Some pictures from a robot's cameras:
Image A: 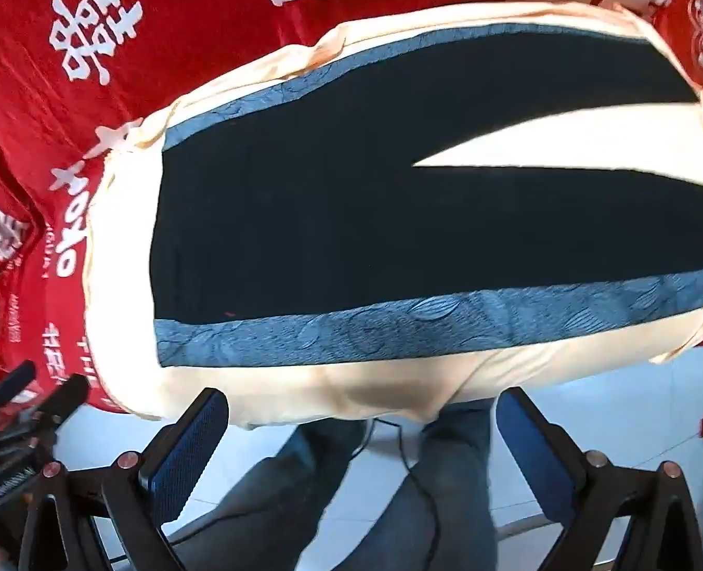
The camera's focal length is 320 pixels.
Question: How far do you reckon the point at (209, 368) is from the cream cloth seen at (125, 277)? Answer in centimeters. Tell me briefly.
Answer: Around 21.4 centimetres, point to point.

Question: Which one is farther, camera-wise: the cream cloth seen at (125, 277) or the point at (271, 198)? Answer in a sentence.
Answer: I think the cream cloth seen at (125, 277).

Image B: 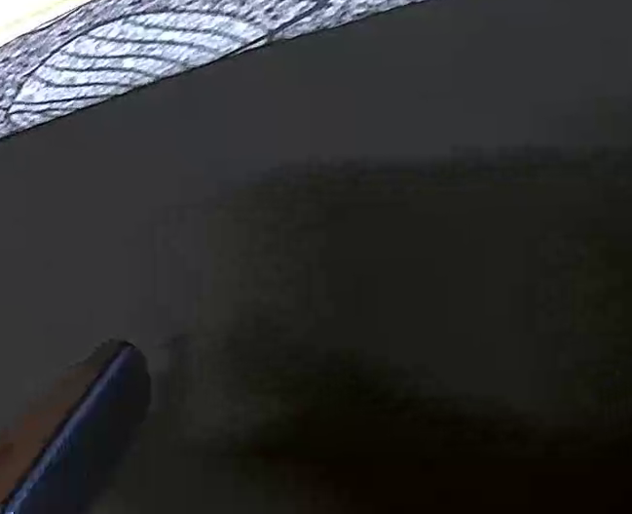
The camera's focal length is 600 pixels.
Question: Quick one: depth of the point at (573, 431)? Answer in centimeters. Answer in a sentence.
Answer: I'd say 12.4 centimetres.

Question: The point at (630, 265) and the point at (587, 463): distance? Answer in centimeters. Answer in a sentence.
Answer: I get 4.8 centimetres.

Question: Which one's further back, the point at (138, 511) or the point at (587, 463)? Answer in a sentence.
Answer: The point at (138, 511) lies farther out.

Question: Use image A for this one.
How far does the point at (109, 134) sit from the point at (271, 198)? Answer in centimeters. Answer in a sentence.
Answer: I'd say 44.3 centimetres.

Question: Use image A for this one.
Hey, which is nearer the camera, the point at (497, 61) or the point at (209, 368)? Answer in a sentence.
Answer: The point at (497, 61) sits closer.

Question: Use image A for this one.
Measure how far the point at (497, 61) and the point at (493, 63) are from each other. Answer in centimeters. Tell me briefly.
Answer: About 0.7 centimetres, straight-line.

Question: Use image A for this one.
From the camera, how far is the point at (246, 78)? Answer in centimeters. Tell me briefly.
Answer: Looks like 39.0 centimetres.

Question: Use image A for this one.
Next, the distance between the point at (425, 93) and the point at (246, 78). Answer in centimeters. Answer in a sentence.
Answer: My estimate is 27.4 centimetres.

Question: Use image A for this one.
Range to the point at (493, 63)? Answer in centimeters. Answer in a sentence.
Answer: It's roughly 27.7 centimetres from the lens.

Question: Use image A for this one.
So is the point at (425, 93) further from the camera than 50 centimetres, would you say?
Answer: nope

